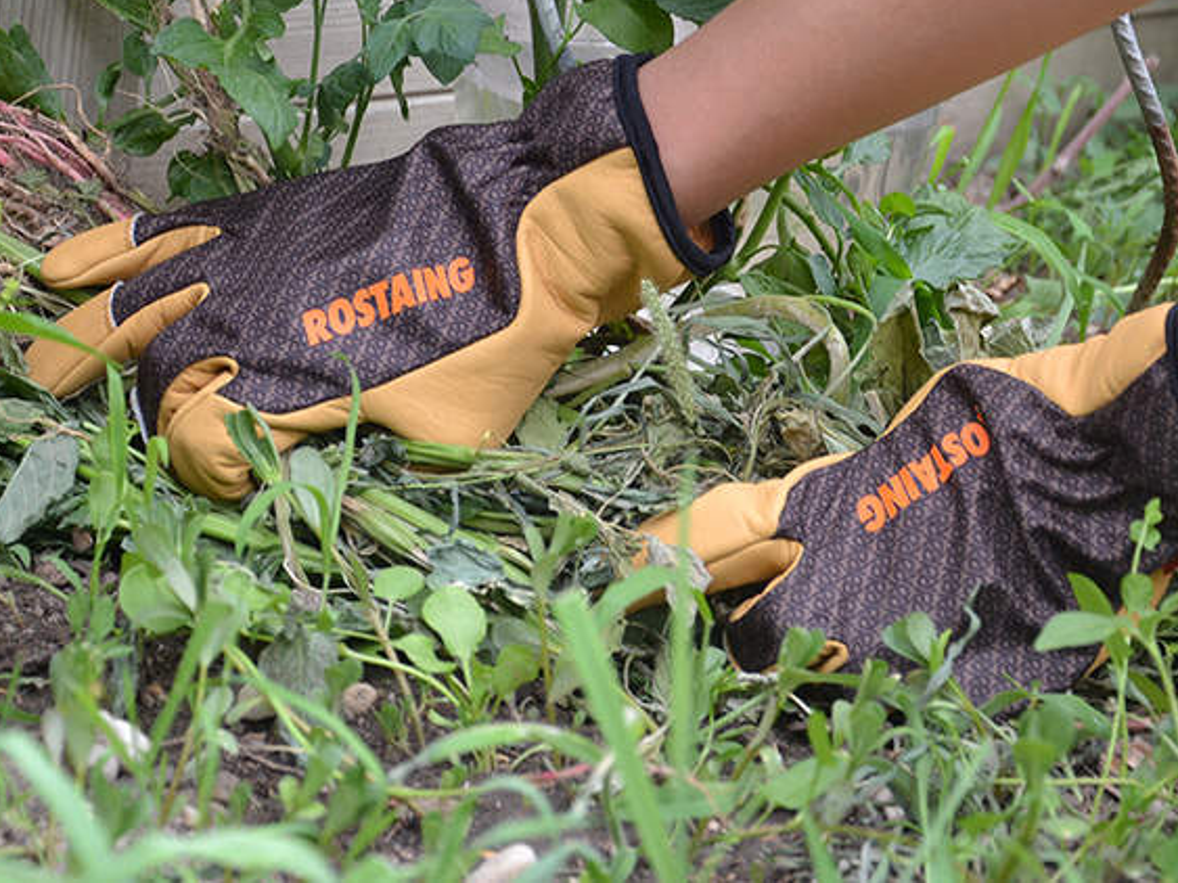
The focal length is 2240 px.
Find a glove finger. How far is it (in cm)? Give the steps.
Location: (103, 337)
Edge pixels: (30, 375), (206, 287)
Size in pixels = √((206 - 30)² + (375 - 287)²) = 197 px
True size ≈ 5.7 cm
Depth = focal length × true size / size in pixels = 2240 × 5.7 / 197 = 64.8 cm
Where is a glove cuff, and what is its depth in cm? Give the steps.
Location: (664, 183)
Edge pixels: (614, 61), (710, 273)
Size in pixels = √((710 - 614)² + (273 - 61)²) = 233 px
True size ≈ 6.6 cm
Depth = focal length × true size / size in pixels = 2240 × 6.6 / 233 = 63.5 cm
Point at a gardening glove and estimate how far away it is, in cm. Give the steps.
Location: (383, 283)
Edge pixels: (32, 377), (722, 214)
Size in pixels = √((722 - 32)² + (377 - 214)²) = 709 px
True size ≈ 20.4 cm
Depth = focal length × true size / size in pixels = 2240 × 20.4 / 709 = 64.5 cm
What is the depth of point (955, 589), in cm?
61.3
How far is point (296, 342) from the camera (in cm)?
63.2
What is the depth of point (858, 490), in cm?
63.2
